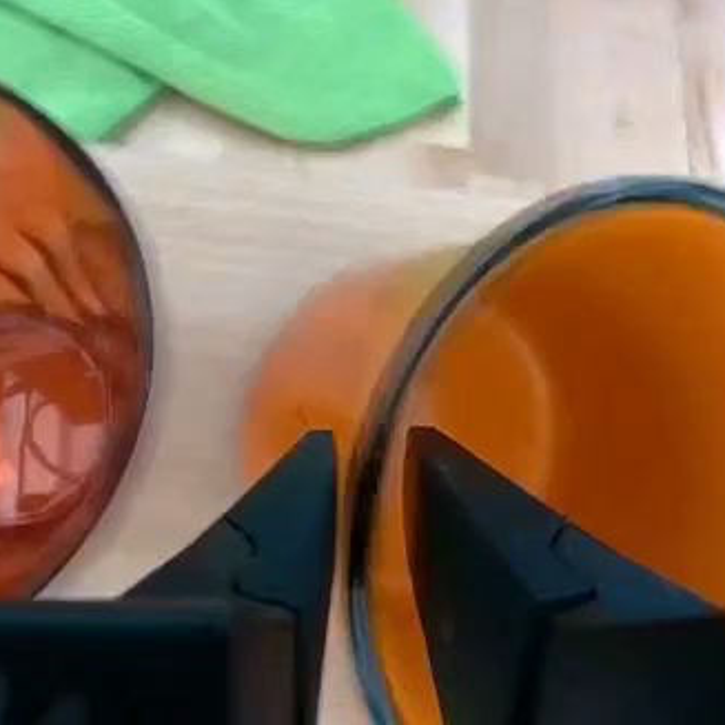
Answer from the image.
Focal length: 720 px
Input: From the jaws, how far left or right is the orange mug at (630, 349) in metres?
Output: Right: 0.063 m
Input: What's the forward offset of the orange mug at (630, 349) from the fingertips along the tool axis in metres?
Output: 0.053 m
